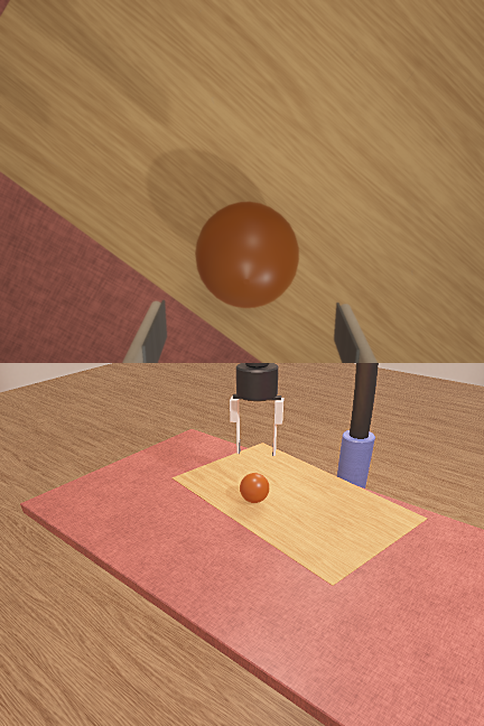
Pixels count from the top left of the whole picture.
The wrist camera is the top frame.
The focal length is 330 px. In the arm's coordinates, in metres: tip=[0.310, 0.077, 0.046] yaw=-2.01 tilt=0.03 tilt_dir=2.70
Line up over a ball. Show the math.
Ball: at (247, 255)
Going straight down, the gripper lands at: (250, 264)
Gap right in the picture ≈ -0.001 m
Gap up in the picture ≈ 0.004 m
Picture right, in the arm's axes = (cos(yaw), sin(yaw)) = (cos(-2.01), sin(-2.01)) = (-0.425, -0.905)
Picture up, in the arm's axes = (-sin(yaw), cos(yaw)) = (0.905, -0.425)
Move = gap right * picture right + gap up * picture up = -0.001 * (-0.425, -0.905) + 0.004 * (0.905, -0.425) = (0.004, -0.001) m
Goal = tip + move = (0.310, 0.077) + (0.004, -0.001) = (0.314, 0.076) m
Distance to move = sqrt(0.004^2 + (-0.001)^2) = 0.004 m
Lined up to begin with (within 0.02 m)? 0.004 < 0.02, so yes
